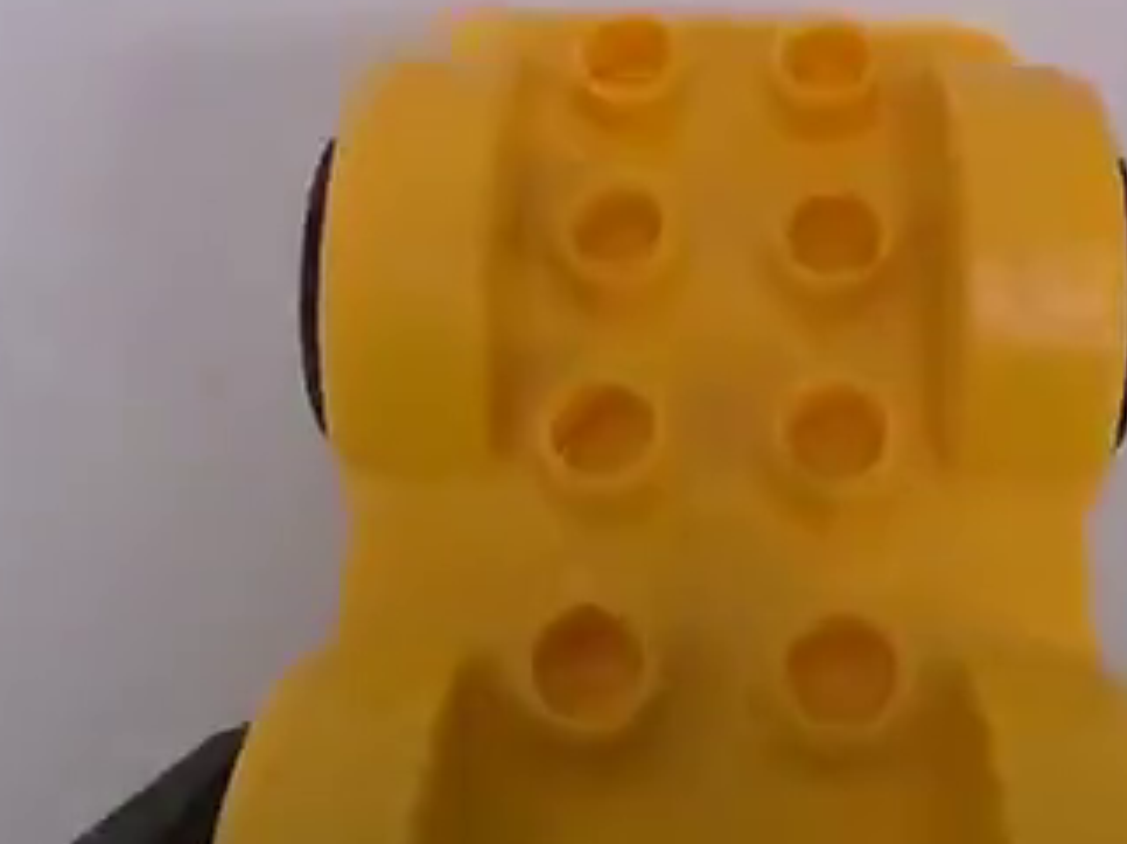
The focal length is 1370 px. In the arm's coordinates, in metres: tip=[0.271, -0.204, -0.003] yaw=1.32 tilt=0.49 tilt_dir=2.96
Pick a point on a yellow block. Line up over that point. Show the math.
Yellow block: pixel (712, 779)
Spot straight below the gripper: (712, 796)
Error right in the image: about 0.000 m
Error up in the image: about 0.007 m
Image right, in the arm's axes = (cos(yaw), sin(yaw)) = (cos(1.32), sin(1.32)) = (0.248, 0.969)
Image up, in the arm's axes = (-sin(yaw), cos(yaw)) = (-0.969, 0.248)
Move = error right * image right + error up * image up = 0.000 * (0.248, 0.969) + 0.007 * (-0.969, 0.248) = (-0.007, 0.002) m
New position = tip + move = (0.271, -0.204) + (-0.007, 0.002) = (0.264, -0.202) m
Length of the move = sqrt((-0.007)^2 + 0.002^2) = 0.007 m
Already lined up (within 0.02 m)? 0.007 < 0.02, so yes
